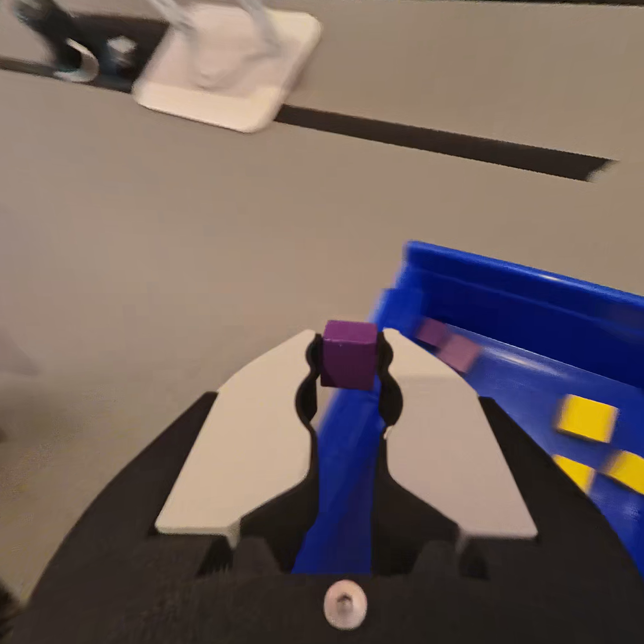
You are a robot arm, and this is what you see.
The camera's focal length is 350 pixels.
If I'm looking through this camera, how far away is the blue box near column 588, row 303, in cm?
18.7 centimetres
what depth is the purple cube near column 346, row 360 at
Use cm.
13.0 centimetres
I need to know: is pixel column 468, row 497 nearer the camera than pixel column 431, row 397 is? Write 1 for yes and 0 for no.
1
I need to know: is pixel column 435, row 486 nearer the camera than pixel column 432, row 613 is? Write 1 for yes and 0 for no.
0
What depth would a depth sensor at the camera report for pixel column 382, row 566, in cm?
25.1 centimetres
